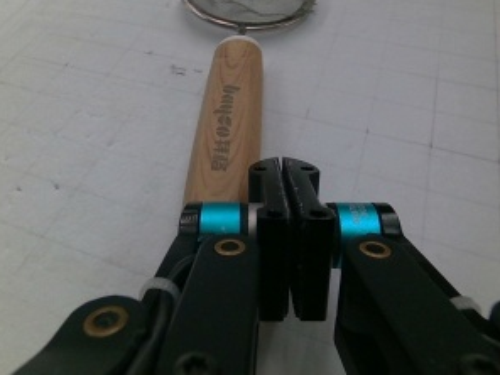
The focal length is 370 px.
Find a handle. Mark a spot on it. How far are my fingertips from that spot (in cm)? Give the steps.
Where the fingertips would meet: pixel (276, 196), depth: about 11.4 cm
Handle: pixel (225, 142), depth: about 11.5 cm
Forward = object depth - fingertip depth = 11.5 - 11.4 = 0.1 cm
Right of the fingertips: about -1.6 cm
Down from the fingertips: about -1.7 cm
Straight-line distance = sqrt(forward^2 + right^2 + down^2) = sqrt(0.1^2 + (-1.6)^2 + (-1.7)^2) = 2.3 cm
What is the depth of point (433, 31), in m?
0.180
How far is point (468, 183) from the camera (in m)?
0.129
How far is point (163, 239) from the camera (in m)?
0.123
